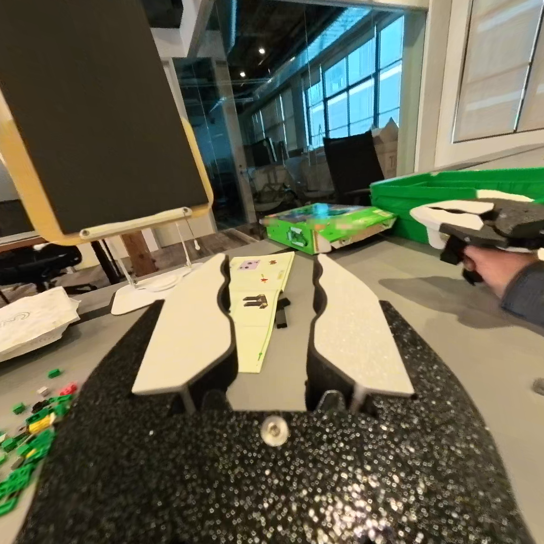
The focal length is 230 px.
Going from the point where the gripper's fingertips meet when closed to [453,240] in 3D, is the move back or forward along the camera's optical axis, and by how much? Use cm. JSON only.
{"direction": "forward", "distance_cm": 17.1}

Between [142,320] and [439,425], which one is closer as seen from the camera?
[439,425]

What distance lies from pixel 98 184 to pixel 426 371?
0.588 meters

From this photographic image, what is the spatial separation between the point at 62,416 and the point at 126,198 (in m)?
0.388

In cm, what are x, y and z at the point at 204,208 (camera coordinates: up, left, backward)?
(15.0, 15.9, -54.0)

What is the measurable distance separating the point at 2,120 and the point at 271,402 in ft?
2.376

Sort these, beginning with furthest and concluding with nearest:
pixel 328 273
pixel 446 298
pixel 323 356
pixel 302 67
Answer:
pixel 302 67 > pixel 446 298 > pixel 328 273 > pixel 323 356

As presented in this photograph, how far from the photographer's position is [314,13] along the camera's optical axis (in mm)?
3434

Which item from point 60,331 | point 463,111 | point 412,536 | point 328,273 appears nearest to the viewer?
point 412,536

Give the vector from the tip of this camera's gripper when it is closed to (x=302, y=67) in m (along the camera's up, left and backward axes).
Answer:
(4.001, -0.591, -4.327)

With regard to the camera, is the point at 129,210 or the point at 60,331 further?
the point at 129,210

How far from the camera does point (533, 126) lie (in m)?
2.762

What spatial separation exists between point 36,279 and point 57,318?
218.0 cm

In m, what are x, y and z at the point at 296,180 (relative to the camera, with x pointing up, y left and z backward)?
(1.653, -0.436, -4.104)

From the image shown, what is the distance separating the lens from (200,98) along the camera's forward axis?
3410 millimetres

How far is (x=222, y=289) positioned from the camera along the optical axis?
0.098 metres

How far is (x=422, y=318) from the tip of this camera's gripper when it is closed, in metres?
0.278

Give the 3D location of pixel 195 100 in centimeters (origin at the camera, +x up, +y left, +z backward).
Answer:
(254.3, 113.0, -338.9)

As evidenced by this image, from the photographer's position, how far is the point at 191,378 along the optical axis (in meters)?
0.064

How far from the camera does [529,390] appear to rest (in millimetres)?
207

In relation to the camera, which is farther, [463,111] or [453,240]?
[463,111]

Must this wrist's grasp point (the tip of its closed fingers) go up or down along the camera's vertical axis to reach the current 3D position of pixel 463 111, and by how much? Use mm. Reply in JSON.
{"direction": "up", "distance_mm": 2302}

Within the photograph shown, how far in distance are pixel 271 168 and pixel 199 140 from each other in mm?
1316

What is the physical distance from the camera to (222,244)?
10.911 feet

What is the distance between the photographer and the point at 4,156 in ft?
1.326

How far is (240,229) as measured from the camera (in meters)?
3.962

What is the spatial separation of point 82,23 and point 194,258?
258.4 cm
